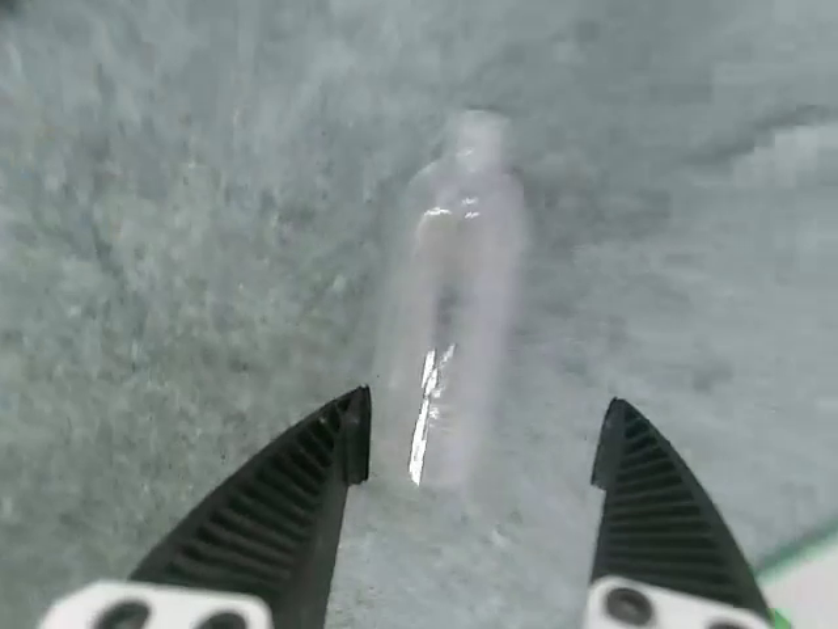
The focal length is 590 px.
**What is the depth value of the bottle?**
20.5 cm

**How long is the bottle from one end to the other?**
13.5 cm

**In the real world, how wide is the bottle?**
4.7 cm

